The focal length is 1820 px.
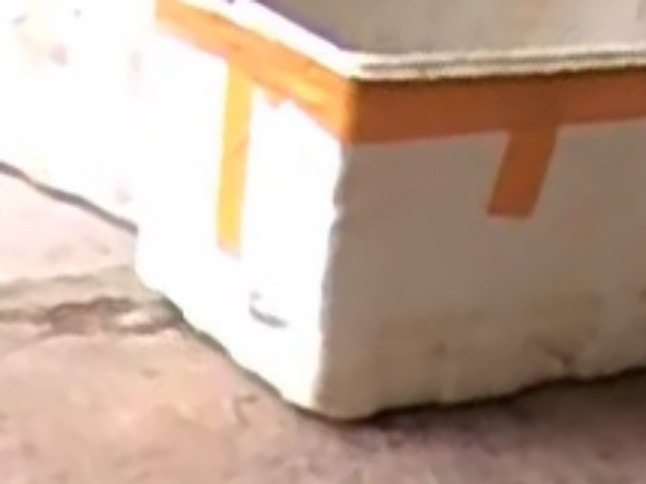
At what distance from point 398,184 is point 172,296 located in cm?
39.9

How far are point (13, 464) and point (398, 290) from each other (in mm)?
373

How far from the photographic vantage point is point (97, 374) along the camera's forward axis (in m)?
1.784

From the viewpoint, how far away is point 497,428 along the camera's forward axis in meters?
1.723

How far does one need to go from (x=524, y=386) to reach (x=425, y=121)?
0.985 ft

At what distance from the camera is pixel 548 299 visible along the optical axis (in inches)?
67.37

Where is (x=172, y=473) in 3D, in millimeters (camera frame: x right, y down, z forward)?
(-131, 201, 1576)

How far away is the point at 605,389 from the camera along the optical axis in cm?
181.7

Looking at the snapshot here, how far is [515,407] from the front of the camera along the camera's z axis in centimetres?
175.2

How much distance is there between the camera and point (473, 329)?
1.686 meters

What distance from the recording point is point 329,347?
5.392ft

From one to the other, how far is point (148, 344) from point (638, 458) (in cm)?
50.0

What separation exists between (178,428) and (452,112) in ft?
1.236

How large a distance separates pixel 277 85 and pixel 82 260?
0.468m

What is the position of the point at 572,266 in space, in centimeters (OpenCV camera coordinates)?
(23.2, 2.3, 170.9)

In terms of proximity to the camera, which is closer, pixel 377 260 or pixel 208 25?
pixel 377 260

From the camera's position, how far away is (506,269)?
1.672 metres

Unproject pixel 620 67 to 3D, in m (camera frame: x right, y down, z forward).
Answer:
(0.287, -0.168, 1.774)

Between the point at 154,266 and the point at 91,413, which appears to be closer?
the point at 91,413

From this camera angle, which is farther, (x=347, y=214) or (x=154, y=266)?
(x=154, y=266)

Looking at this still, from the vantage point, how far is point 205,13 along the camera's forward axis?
175.2 centimetres
